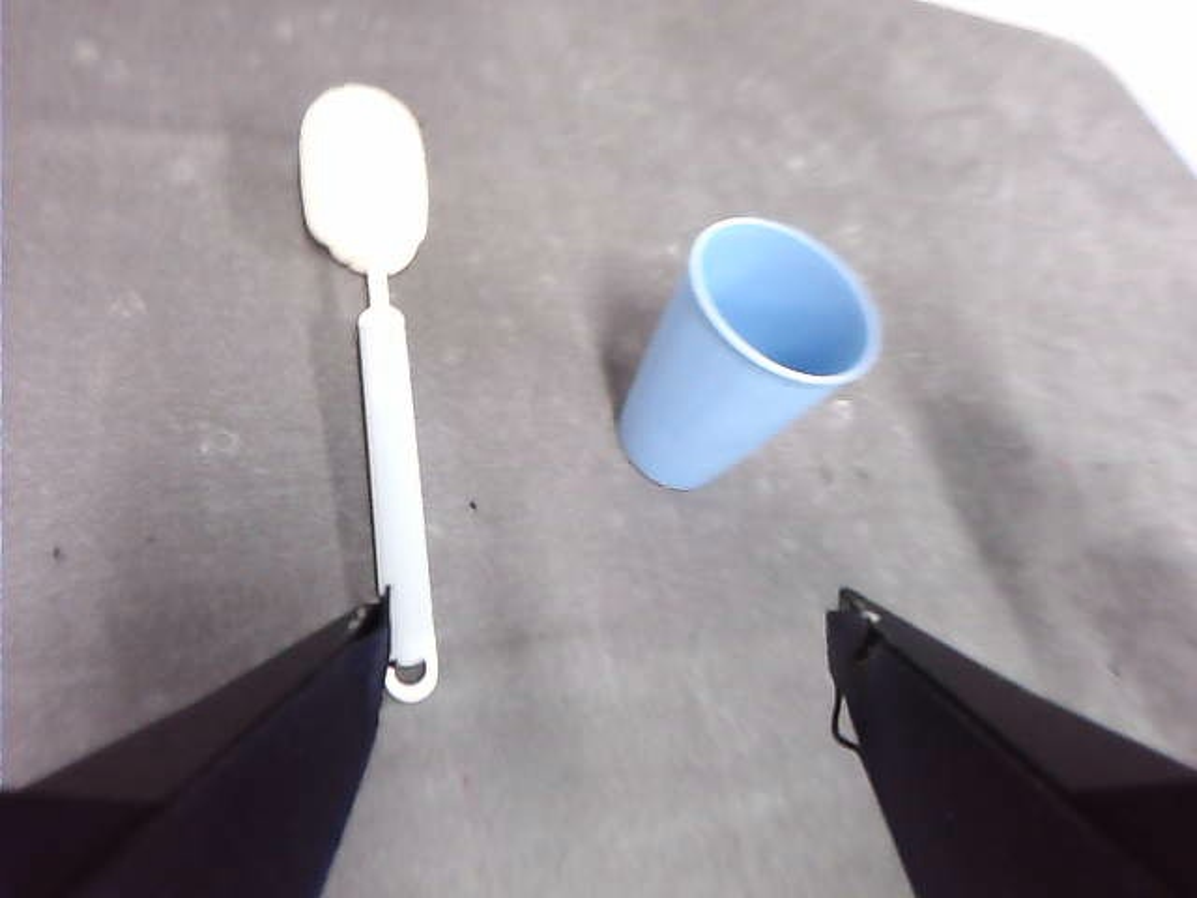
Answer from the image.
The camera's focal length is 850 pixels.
1. How long is the cup, in inches?
4.7 in.
2. What's the actual width across the brush handle, in inches?
0.7 in.
3. Is the cup's width under 5 in? Return a boolean.
True
4. How far into the scene is the brush handle, counting from the camera, in inches?
12.4 in.
